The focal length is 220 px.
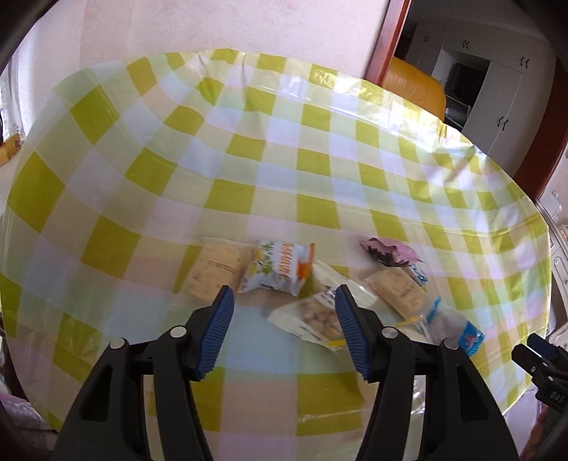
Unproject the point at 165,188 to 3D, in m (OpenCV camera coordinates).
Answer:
(-0.147, -0.059, 0.236)

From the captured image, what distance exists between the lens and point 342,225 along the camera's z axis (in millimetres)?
274

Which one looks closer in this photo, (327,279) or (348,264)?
(327,279)

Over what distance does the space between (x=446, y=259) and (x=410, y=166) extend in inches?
8.74

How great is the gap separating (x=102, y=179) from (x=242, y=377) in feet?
0.796

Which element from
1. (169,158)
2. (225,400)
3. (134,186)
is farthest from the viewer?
(169,158)

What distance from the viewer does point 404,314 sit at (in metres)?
0.185

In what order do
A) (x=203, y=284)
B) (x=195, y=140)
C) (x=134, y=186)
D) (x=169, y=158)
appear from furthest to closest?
(x=195, y=140), (x=169, y=158), (x=134, y=186), (x=203, y=284)

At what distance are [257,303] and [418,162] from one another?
0.457 m

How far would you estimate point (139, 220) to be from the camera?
0.665 feet

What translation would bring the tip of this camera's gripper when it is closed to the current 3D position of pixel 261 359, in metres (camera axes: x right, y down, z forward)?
(-0.018, 0.062, 0.022)

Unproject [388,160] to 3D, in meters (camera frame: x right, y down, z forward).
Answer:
(0.210, -0.153, 0.391)

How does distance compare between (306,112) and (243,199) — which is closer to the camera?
(243,199)

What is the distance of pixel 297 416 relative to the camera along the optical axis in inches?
4.91

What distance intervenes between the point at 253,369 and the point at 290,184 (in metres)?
0.240

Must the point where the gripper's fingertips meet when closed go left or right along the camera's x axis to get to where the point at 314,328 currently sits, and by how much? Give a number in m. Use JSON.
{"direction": "right", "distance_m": 0.025}

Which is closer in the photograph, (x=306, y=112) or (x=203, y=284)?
(x=203, y=284)

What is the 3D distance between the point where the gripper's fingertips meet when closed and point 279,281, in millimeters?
48

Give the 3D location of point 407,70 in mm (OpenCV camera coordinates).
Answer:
(739, -1002, 880)

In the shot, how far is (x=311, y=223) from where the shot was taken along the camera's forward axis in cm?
26.4

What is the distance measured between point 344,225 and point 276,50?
0.550 meters

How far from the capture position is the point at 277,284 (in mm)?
182

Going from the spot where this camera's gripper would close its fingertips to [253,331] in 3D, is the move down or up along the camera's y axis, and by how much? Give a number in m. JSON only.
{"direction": "down", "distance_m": 0.044}

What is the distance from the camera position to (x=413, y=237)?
29.4cm

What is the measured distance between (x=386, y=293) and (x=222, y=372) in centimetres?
17.4

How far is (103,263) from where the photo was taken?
0.160 m

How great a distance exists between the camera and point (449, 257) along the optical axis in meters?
0.285
